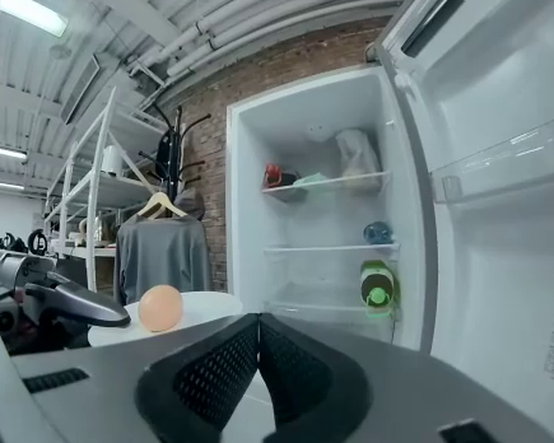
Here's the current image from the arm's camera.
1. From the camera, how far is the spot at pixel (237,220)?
It's about 50.4 cm away.
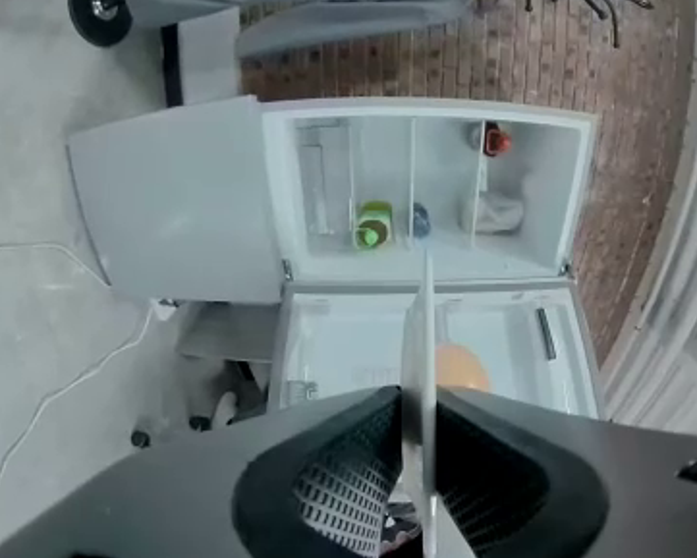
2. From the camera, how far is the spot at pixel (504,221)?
It's about 87.4 cm away.
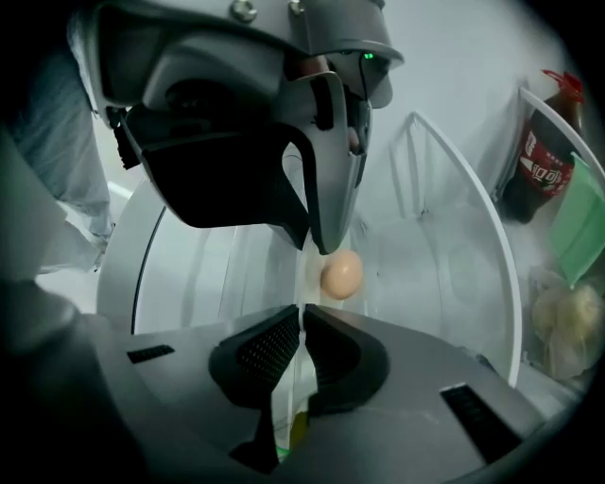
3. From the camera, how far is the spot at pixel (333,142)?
It's about 7.1 cm away.
